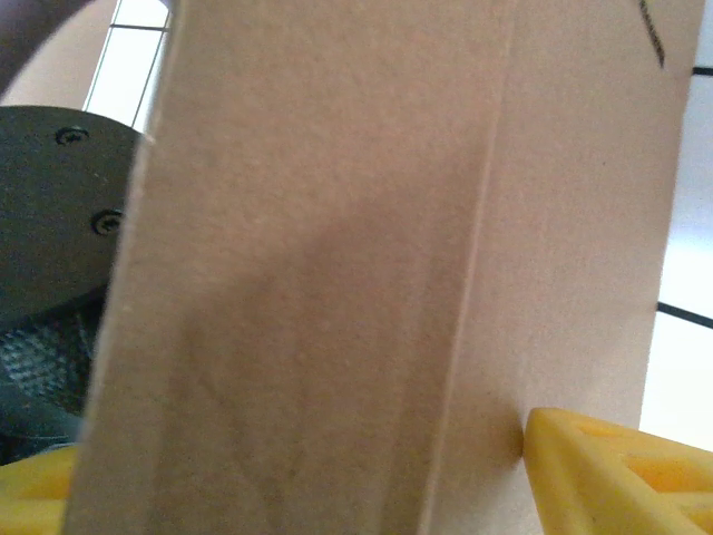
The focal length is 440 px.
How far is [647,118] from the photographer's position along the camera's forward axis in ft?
0.48

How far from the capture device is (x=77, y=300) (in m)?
0.07

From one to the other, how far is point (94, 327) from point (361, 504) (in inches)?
2.11

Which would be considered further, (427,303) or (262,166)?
(427,303)

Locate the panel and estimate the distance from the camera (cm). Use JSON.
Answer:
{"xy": [368, 256], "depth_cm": 6.3}

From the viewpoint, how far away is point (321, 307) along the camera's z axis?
58 millimetres

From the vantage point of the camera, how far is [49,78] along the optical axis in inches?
18.85

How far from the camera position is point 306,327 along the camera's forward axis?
0.188 ft

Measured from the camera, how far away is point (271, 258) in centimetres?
5.3

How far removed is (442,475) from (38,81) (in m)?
0.59

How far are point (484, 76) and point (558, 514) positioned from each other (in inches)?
3.08

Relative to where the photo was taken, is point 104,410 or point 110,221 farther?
point 110,221

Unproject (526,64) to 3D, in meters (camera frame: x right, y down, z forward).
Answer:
(0.033, -0.040, 0.084)

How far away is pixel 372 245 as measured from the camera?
0.207 feet

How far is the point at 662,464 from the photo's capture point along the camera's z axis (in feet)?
0.23

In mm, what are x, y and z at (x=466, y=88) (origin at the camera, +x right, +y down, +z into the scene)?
(18, -30, 73)

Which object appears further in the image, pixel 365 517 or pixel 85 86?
pixel 85 86

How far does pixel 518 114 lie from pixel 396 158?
35 millimetres
